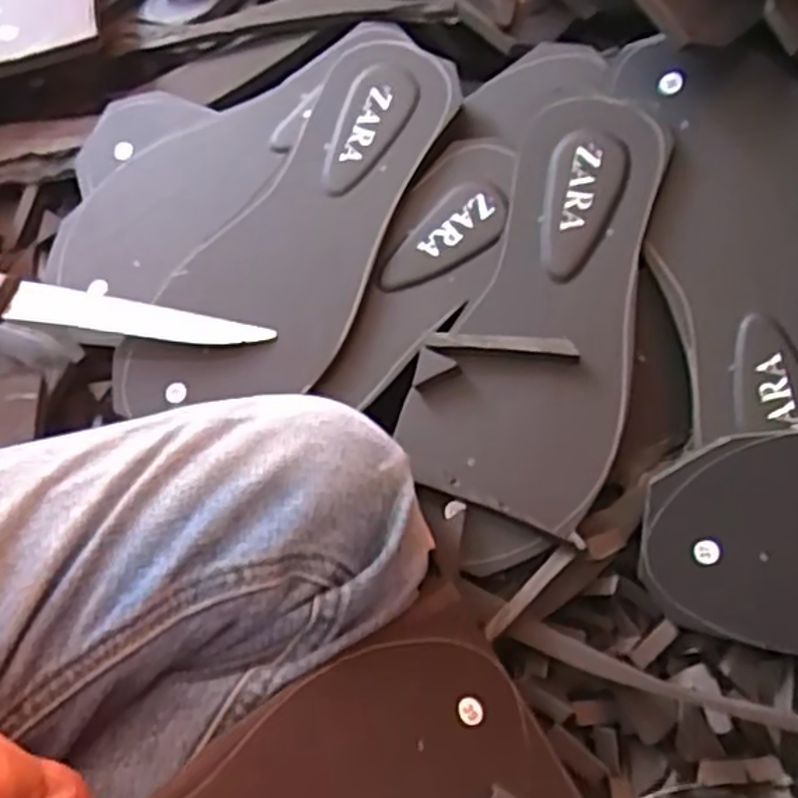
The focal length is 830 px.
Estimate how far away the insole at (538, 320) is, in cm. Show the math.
Edge pixels: (588, 53), (475, 573)
Physical span ≈ 26.7 cm
Span in pixels = √((588 - 475)² + (573 - 53)²) = 532 px
Distance from the camera = focal length × physical span / span in pixels = 830 × 26.7 / 532 = 41.7 cm
